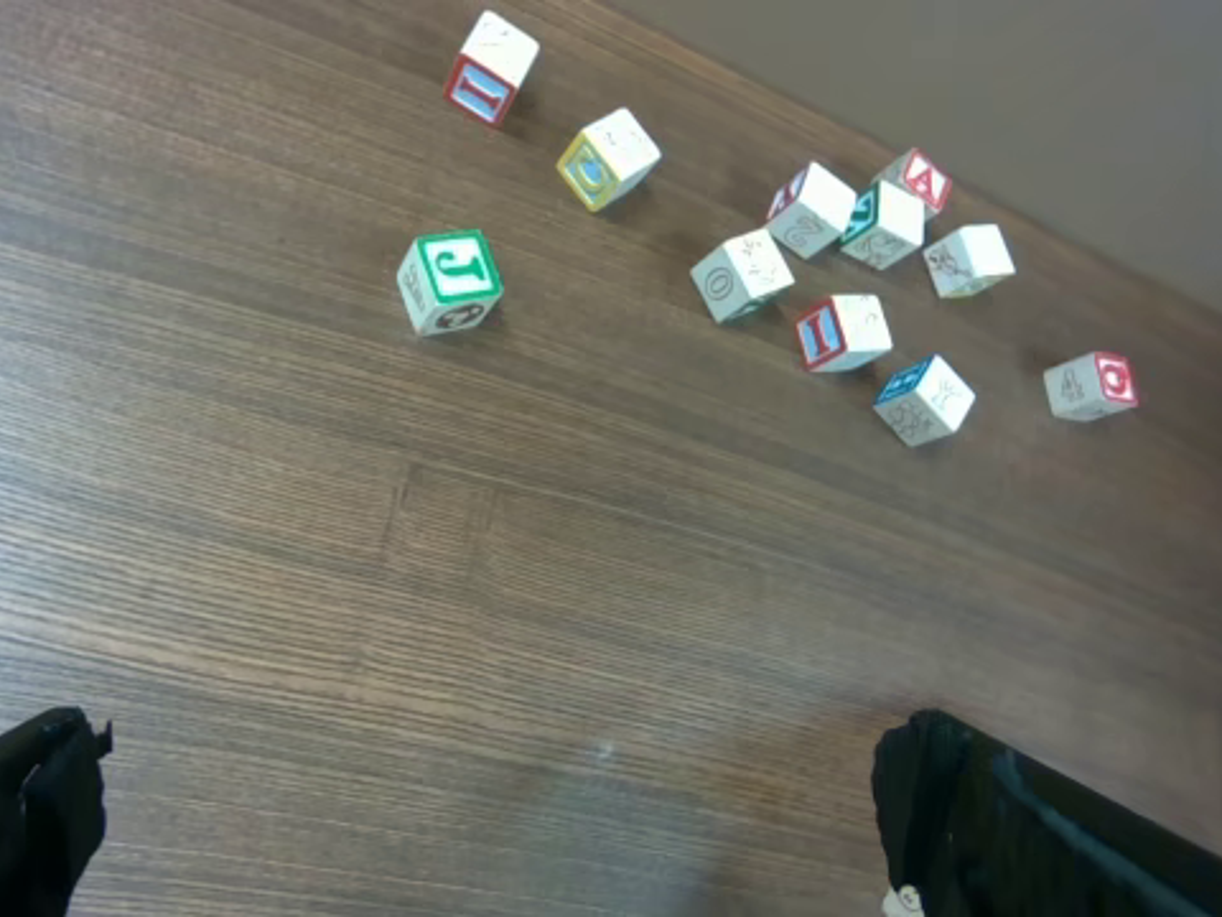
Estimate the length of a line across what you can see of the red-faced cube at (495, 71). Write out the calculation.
Actual size ≈ 2.9 cm
Edge pixels: (462, 52), (520, 85)
Size in pixels = √((520 − 462)² + (85 − 52)²) = 67 px
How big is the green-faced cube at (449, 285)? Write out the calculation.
Actual size ≈ 3.9 cm
Edge pixels: (437, 235), (461, 329)
Size in pixels = √((461 − 437)² + (329 − 235)²) = 97 px
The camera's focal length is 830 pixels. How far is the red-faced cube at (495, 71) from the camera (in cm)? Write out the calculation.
Distance = focal length × actual size ÷ size in pixels = 830 × 2.9 ÷ 67 = 35.9 cm
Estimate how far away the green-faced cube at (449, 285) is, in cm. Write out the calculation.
Distance = focal length × actual size ÷ size in pixels = 830 × 3.9 ÷ 97 = 33.4 cm
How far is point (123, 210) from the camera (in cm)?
31.4
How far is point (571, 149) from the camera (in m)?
0.382
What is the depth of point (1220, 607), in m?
0.487
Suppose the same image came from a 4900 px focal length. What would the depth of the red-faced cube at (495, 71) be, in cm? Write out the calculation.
Distance = focal length × actual size ÷ size in pixels = 4900 × 2.9 ÷ 67 = 212.1 cm
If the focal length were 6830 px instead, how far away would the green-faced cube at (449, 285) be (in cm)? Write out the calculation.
Distance = focal length × actual size ÷ size in pixels = 6830 × 3.9 ÷ 97 = 274.6 cm
